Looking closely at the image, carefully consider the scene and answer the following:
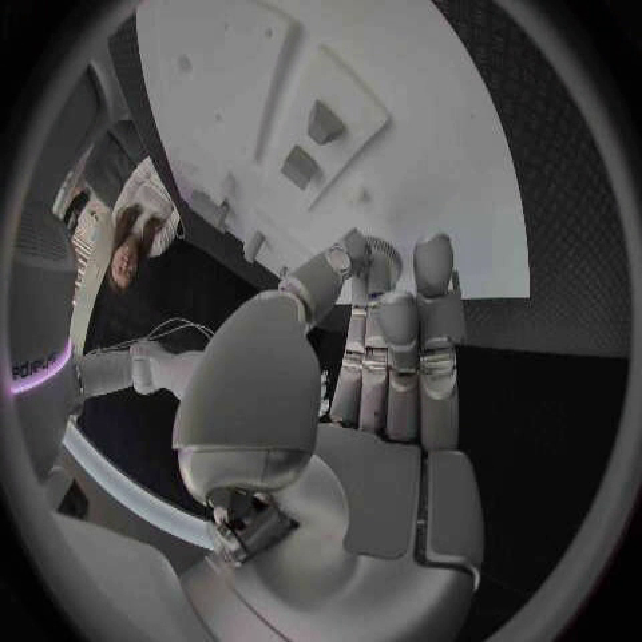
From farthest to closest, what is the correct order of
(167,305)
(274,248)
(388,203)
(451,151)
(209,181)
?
(167,305)
(274,248)
(209,181)
(388,203)
(451,151)

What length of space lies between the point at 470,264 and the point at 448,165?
8.3 centimetres

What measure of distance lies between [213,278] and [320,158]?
4.527 ft

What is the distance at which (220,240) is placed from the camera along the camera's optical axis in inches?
16.17

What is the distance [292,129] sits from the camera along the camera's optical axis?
9.6 centimetres

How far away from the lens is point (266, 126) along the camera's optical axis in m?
0.107

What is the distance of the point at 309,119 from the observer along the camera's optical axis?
0.257ft

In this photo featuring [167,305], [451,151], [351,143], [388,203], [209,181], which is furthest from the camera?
[167,305]

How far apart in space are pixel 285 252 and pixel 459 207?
0.228 metres

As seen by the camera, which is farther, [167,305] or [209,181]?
[167,305]

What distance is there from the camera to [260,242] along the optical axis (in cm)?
24.0

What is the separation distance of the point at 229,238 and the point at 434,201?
0.411 metres

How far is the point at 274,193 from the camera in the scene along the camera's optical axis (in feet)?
0.557

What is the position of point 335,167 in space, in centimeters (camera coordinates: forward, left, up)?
(11.4, -0.8, 8.9)

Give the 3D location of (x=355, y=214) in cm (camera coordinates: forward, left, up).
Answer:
(15.6, -2.8, 8.0)

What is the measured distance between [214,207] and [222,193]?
56mm

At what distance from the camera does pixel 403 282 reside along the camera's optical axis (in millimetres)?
213

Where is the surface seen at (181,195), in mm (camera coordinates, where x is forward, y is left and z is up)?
(262, 281, 201)

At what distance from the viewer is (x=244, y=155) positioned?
14.0 cm

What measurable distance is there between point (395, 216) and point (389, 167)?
0.125 ft

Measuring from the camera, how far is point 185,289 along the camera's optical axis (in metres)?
1.123

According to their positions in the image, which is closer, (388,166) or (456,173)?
(456,173)

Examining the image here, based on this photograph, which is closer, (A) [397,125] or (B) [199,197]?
(A) [397,125]
